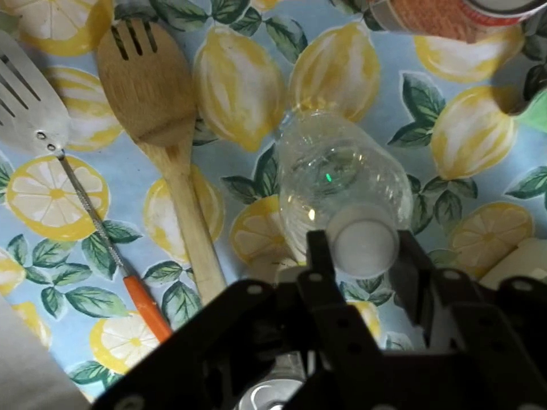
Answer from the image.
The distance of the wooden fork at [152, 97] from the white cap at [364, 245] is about 9.0 inches.
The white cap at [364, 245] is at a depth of 6.1 inches.
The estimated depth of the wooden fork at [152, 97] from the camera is 12.7 inches.
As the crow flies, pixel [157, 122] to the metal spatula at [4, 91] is 4.1 inches.
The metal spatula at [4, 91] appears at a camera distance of 11.8 inches.
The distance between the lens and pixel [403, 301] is 5.9 inches.
